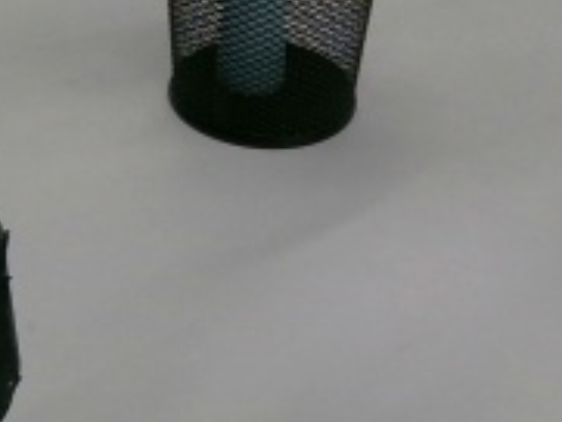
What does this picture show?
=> The picture shows the lower part of a black mesh cup-shaped holder with a blue item inside it, standing on a plain light grey surface.
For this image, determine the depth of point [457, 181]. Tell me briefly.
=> Looks like 27.2cm.
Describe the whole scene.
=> A black mesh holder stands on a smooth, light grey surface, with its top cut off by the upper edge of the photo and a bluish object visible through the mesh. A dark shape, likely part of the gripper, pokes in at the left edge. The rest of the surface is empty apart from soft shadows.
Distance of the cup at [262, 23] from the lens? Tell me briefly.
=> Close to 24.3cm.
